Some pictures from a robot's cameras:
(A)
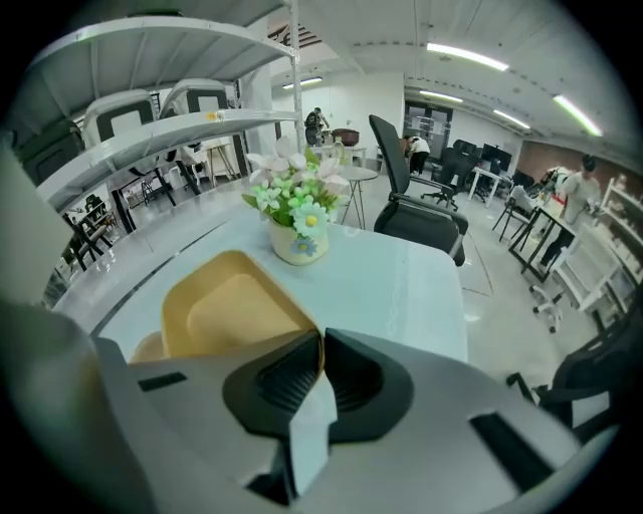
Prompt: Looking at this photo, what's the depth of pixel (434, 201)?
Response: About 84.0 inches.

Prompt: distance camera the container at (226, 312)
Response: About 5.8 inches.

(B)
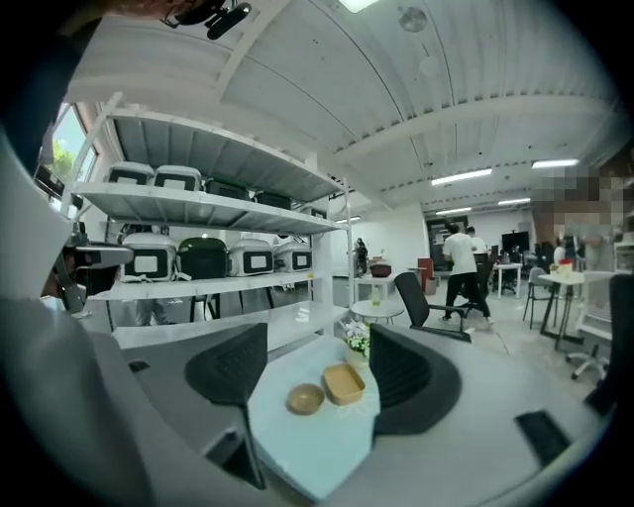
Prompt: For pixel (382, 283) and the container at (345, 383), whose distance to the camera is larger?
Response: Pixel (382, 283).

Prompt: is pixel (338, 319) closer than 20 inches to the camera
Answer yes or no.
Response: No.

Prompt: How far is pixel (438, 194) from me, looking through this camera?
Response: About 132.9 inches.

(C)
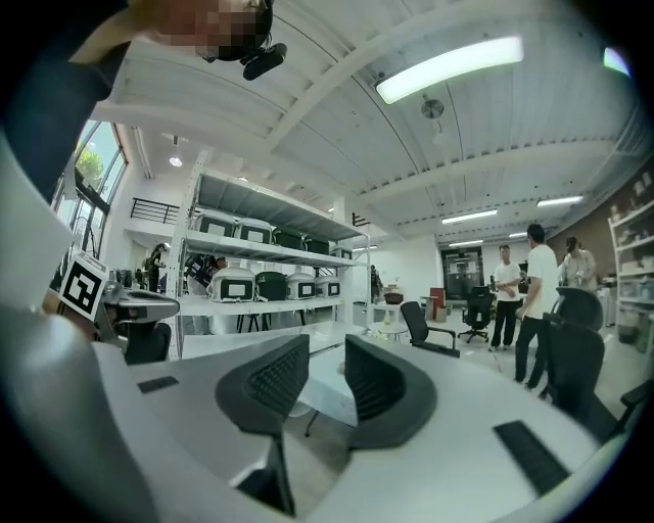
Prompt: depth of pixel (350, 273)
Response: About 93.4 inches.

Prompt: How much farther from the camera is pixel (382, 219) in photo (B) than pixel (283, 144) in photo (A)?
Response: 177.1 inches.

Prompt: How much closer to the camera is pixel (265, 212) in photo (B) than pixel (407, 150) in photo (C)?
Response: 32.5 inches.

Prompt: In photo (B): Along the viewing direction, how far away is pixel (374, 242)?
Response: About 192.0 inches.

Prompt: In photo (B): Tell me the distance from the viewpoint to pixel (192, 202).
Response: About 21.9 inches.

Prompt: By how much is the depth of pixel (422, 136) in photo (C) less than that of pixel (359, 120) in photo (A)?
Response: 68.7 inches.

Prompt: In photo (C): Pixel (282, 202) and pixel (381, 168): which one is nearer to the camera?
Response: Pixel (282, 202).

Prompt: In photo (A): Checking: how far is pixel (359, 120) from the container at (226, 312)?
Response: About 186.9 inches.

